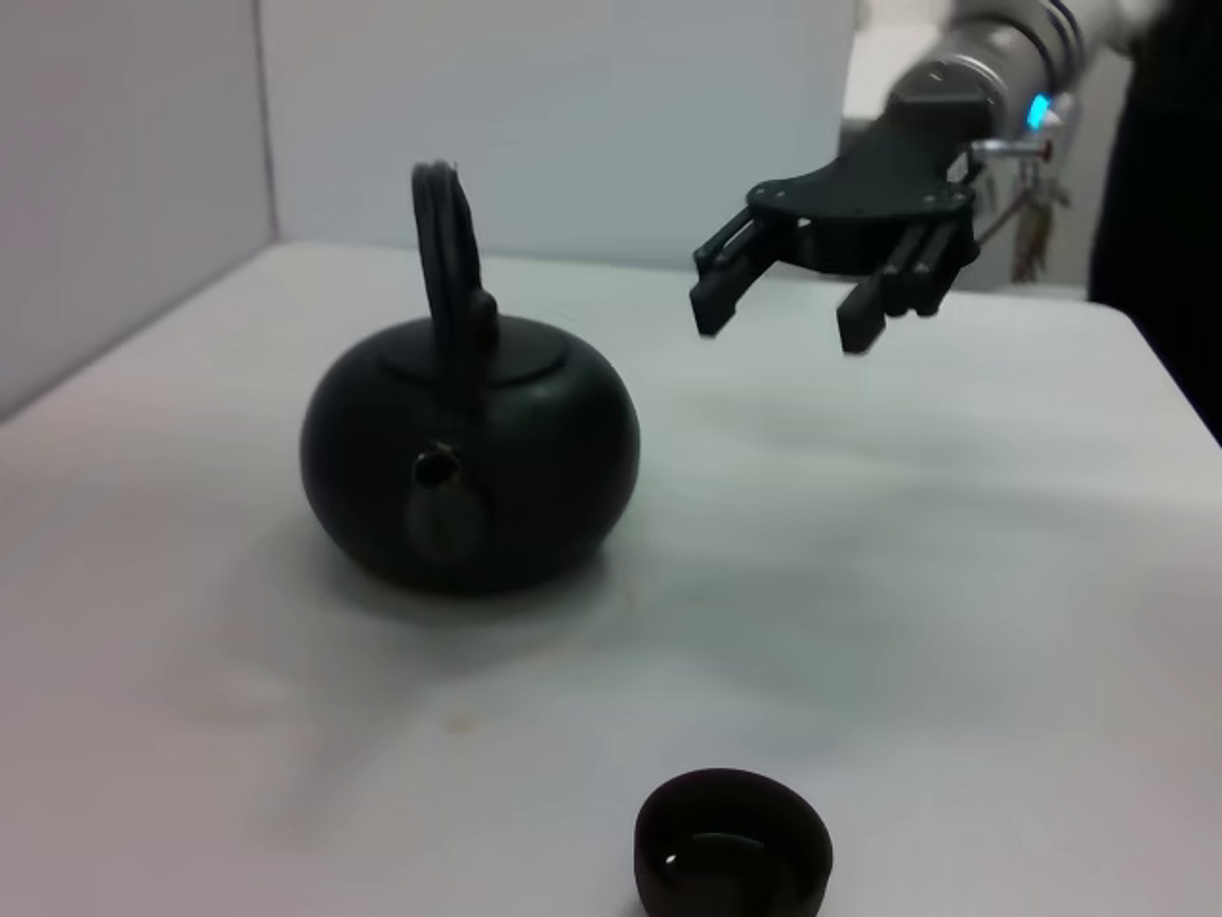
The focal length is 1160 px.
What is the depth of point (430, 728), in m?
0.376
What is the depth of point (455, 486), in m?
0.382
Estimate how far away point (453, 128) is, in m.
0.801
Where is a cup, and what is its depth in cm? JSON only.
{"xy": [736, 849], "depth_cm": 32.5}
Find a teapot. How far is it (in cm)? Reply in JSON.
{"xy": [468, 461], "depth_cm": 38.9}
